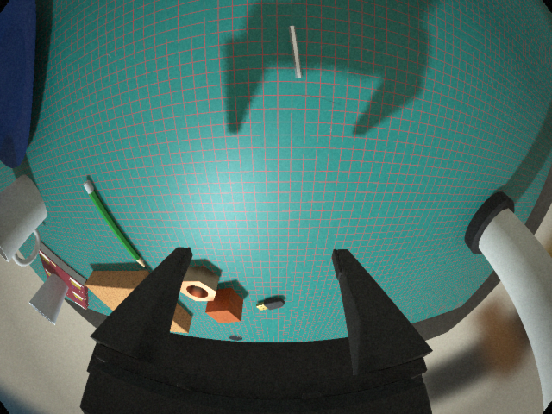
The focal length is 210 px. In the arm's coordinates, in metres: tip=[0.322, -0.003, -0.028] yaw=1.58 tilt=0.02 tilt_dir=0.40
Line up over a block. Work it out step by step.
Block: at (225, 306)
Where the gripper would land: (265, 187)
Error right in the picture ≈ -0.046 m
Error up in the picture ≈ -0.131 m
Picture right, in the arm's axes = (cos(yaw), sin(yaw)) = (cos(1.58), sin(1.58)) = (-0.009, 1.000)
Picture up, in the arm's axes = (-sin(yaw), cos(yaw)) = (-1.000, -0.009)
Move = error right × picture right + error up × picture up = -0.046 × (-0.009, 1.000) + (-0.131) × (-1.000, -0.009) = (0.131, -0.045) m
New position = tip + move = (0.322, -0.003) + (0.131, -0.045) = (0.453, -0.048) m
Length of the move = √(0.131² + (-0.045)²) = 0.139 m
Lined up to begin with (within 0.02 m)? 0.139 ≥ 0.02, so no
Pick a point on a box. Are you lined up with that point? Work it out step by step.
Box: at (120, 288)
Where the gripper would land: (265, 187)
Error right in the picture ≈ -0.182 m
Error up in the picture ≈ -0.118 m
Picture right, in the arm's axes = (cos(yaw), sin(yaw)) = (cos(1.58), sin(1.58)) = (-0.009, 1.000)
Picture up, in the arm's axes = (-sin(yaw), cos(yaw)) = (-1.000, -0.009)
Move = error right × picture right + error up × picture up = -0.182 × (-0.009, 1.000) + (-0.118) × (-1.000, -0.009) = (0.120, -0.181) m
New position = tip + move = (0.322, -0.003) + (0.120, -0.181) = (0.442, -0.184) m
Length of the move = √(0.120² + (-0.181)²) = 0.217 m
Lined up (within 0.02 m)? 0.217 ≥ 0.02, so no
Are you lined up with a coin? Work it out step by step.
Coin: at (235, 337)
Where the gripper would land: (265, 187)
Error right in the picture ≈ -0.063 m
Error up in the picture ≈ -0.300 m
Picture right, in the arm's axes = (cos(yaw), sin(yaw)) = (cos(1.58), sin(1.58)) = (-0.009, 1.000)
Picture up, in the arm's axes = (-sin(yaw), cos(yaw)) = (-1.000, -0.009)
Move = error right × picture right + error up × picture up = -0.063 × (-0.009, 1.000) + (-0.300) × (-1.000, -0.009) = (0.301, -0.060) m
New position = tip + move = (0.322, -0.003) + (0.301, -0.060) = (0.623, -0.063) m
Length of the move = √(0.301² + (-0.060)²) = 0.307 m
Lined up (within 0.02 m)? 0.307 ≥ 0.02, so no
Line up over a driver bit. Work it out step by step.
Driver bit: at (295, 52)
Where the gripper would land: (265, 187)
Error right in the picture ≈ 0.019 m
Error up in the picture ≈ 0.093 m
Picture right, in the arm's axes = (cos(yaw), sin(yaw)) = (cos(1.58), sin(1.58)) = (-0.009, 1.000)
Picture up, in the arm's axes = (-sin(yaw), cos(yaw)) = (-1.000, -0.009)
Move = error right × picture right + error up × picture up = 0.019 × (-0.009, 1.000) + 0.093 × (-1.000, -0.009) = (-0.093, 0.018) m
New position = tip + move = (0.322, -0.003) + (-0.093, 0.018) = (0.229, 0.015) m
Length of the move = √((-0.093)² + 0.018²) = 0.095 m
Lined up to begin with (within 0.02 m)? 0.095 ≥ 0.02, so no
